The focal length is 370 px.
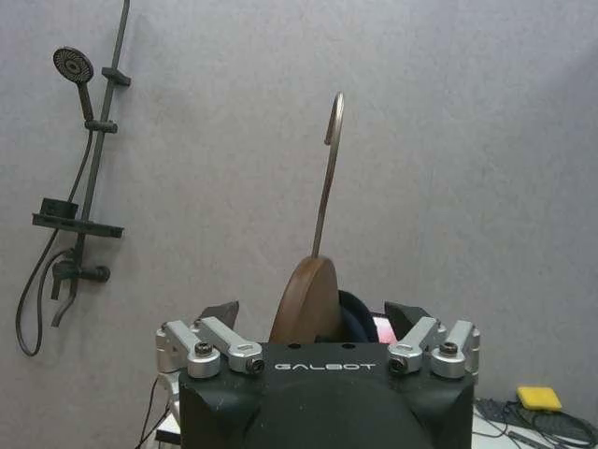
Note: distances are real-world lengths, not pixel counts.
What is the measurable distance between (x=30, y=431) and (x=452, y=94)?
6.430 feet

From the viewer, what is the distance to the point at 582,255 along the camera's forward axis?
123.1cm

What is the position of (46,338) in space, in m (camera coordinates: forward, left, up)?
(1.349, 0.926, -0.414)

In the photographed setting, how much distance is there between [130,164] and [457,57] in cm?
125.2

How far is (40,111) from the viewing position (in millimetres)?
1396

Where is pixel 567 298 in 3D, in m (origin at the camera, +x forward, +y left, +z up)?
(1.229, -0.924, -0.243)

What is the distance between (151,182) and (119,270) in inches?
13.63

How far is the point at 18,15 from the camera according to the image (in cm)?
142.2

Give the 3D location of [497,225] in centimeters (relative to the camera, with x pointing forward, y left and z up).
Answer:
(125.7, -70.0, 0.4)

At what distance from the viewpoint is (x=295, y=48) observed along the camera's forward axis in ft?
4.392

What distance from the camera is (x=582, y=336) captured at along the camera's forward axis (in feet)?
4.001

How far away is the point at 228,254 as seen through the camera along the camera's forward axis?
4.325 feet

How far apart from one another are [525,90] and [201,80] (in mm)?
1163

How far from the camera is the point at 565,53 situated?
126.7cm

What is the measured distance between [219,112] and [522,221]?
3.746 feet

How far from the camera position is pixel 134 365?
4.334 feet

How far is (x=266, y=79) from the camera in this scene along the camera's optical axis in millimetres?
1340

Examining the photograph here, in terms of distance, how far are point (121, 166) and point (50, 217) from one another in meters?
0.296
